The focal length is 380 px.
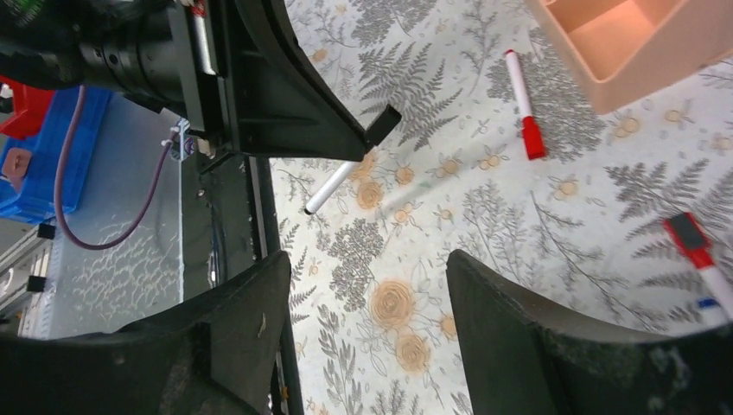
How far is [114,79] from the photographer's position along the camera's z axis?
0.228 m

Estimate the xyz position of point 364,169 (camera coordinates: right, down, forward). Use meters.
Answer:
(-0.006, -0.043, 0.374)

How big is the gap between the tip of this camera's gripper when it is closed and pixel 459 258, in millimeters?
36

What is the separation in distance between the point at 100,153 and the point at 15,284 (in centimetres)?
30.8

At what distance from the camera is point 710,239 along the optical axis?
0.728 feet

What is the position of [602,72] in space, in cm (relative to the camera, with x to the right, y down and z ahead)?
(17.6, -10.6, 28.1)

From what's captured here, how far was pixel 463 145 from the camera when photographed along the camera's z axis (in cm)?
32.5

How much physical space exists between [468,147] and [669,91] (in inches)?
5.61

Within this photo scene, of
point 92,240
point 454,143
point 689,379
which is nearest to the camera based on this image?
point 689,379

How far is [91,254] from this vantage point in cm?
61.6

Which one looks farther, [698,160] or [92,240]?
[92,240]

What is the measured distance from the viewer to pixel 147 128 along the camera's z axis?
0.649 metres

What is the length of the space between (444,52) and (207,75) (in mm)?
240

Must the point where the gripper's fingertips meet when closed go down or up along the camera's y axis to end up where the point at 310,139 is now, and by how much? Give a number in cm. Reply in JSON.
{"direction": "up", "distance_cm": 6.4}

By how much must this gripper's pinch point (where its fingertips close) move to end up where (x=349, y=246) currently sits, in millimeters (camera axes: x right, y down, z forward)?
(-19, 15, 205)

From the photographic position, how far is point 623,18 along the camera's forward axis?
0.284 metres

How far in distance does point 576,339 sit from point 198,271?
465mm

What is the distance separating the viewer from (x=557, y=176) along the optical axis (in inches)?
10.93

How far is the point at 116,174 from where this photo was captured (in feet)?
2.161

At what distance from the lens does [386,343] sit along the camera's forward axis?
0.307 m

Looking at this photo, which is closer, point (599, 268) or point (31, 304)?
point (599, 268)

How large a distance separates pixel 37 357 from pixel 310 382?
0.321 m

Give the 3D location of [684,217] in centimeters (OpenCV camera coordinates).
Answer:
(18.8, 0.3, 22.1)

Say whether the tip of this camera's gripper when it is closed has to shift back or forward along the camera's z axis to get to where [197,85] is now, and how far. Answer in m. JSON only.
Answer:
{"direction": "forward", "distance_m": 0.056}

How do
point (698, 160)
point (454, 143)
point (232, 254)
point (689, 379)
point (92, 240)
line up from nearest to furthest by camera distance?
point (689, 379) → point (698, 160) → point (454, 143) → point (232, 254) → point (92, 240)

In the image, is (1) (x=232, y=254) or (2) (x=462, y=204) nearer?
(2) (x=462, y=204)

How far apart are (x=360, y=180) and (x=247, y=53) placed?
7.23 inches
